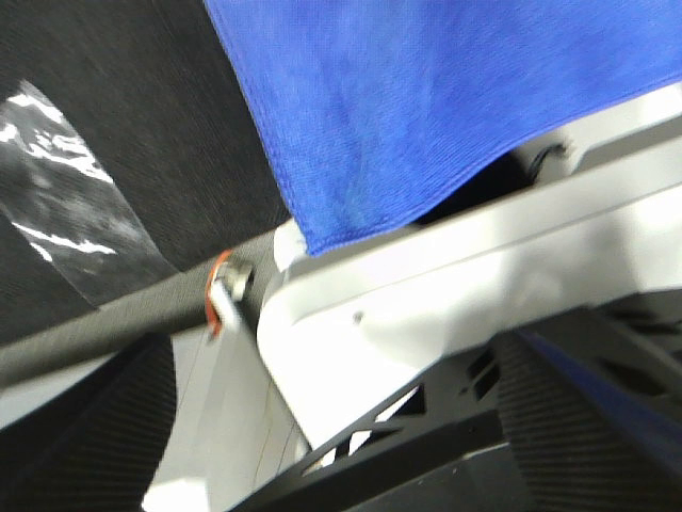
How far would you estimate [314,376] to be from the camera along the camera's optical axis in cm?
44.5

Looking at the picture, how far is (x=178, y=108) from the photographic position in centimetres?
21.6

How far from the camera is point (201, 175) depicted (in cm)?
22.9

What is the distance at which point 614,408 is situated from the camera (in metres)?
0.086

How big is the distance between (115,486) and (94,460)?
1.1 centimetres

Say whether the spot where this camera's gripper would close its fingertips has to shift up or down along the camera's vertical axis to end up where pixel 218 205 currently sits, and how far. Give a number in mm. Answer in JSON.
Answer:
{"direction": "up", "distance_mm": 44}

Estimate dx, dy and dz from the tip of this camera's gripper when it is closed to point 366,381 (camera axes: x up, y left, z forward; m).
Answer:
(-0.095, -0.023, 0.327)

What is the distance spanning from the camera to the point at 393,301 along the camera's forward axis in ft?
1.357

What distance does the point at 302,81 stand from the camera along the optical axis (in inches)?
8.13

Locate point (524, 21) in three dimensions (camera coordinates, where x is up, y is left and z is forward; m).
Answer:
(0.082, -0.072, 0.205)

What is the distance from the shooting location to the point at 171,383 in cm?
11.5

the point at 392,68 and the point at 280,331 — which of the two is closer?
the point at 392,68

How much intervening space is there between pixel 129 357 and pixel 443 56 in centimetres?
16.6

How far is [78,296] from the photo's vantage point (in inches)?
9.93

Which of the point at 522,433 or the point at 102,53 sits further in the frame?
the point at 102,53

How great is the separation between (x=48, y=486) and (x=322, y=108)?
168 millimetres

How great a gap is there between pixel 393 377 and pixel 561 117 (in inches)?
11.14

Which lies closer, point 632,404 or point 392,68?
point 632,404

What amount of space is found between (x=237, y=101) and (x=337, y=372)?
0.288m

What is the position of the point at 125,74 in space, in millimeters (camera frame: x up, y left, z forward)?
(63, 84, 209)

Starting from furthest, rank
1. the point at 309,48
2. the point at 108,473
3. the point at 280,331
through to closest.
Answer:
the point at 280,331 → the point at 309,48 → the point at 108,473

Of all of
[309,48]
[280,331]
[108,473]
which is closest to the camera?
[108,473]

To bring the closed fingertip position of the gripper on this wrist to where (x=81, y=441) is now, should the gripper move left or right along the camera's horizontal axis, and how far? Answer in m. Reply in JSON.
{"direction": "left", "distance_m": 0.038}

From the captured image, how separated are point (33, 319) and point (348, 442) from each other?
207 mm

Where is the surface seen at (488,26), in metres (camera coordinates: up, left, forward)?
(0.080, -0.058, 0.205)

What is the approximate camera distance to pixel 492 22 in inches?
8.06

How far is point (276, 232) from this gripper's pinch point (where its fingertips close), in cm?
12.9
